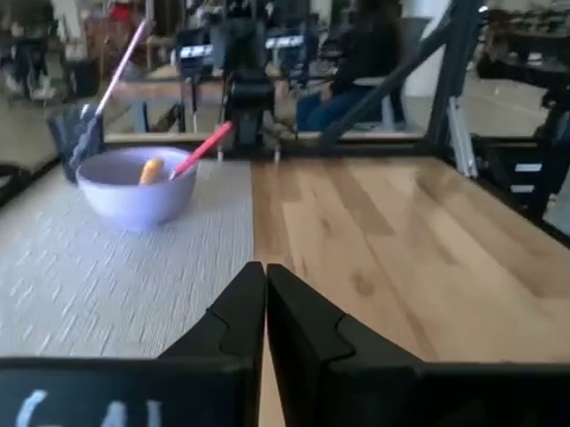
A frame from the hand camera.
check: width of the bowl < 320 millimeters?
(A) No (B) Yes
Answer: (B)
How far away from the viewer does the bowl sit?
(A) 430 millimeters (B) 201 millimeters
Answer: (A)
